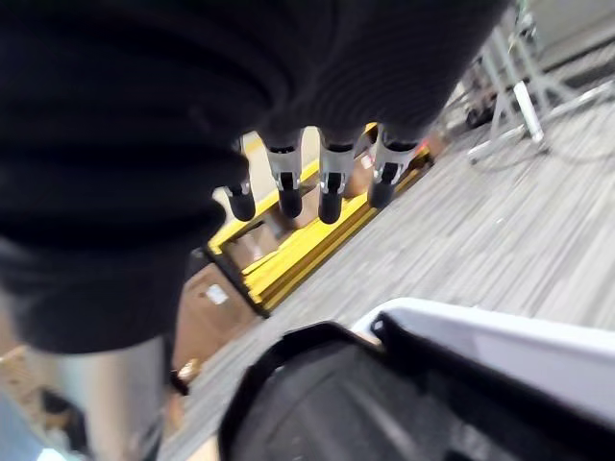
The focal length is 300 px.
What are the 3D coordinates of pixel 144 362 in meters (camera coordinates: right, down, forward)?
(-0.045, 0.036, 0.093)

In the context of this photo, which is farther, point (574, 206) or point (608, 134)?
point (608, 134)

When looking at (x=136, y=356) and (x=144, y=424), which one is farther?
(x=144, y=424)

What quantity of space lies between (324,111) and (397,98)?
1.9cm

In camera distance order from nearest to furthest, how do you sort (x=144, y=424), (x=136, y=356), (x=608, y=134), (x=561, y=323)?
(x=136, y=356), (x=144, y=424), (x=561, y=323), (x=608, y=134)

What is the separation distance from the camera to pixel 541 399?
0.695ft

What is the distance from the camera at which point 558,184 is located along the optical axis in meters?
1.242

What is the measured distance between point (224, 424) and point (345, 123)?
346 millimetres

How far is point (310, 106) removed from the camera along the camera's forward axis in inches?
3.04

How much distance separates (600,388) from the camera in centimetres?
24.9

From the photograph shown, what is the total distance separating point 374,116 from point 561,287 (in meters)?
1.083

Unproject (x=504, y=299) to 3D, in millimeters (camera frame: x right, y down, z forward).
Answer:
(653, 166, 944)

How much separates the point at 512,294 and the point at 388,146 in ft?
3.486

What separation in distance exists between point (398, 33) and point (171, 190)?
5.5 centimetres

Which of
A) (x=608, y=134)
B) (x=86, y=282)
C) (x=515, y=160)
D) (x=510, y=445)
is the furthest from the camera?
(x=515, y=160)

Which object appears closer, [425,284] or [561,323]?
[561,323]

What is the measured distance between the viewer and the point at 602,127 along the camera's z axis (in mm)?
1386

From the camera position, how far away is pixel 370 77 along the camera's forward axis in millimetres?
71

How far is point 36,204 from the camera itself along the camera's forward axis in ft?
0.172

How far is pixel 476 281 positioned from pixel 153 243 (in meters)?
1.209

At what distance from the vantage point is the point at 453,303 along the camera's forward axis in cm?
104.4

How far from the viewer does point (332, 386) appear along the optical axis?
295 mm

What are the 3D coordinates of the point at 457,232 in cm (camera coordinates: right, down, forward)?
(73.8, -5.7, 137.0)
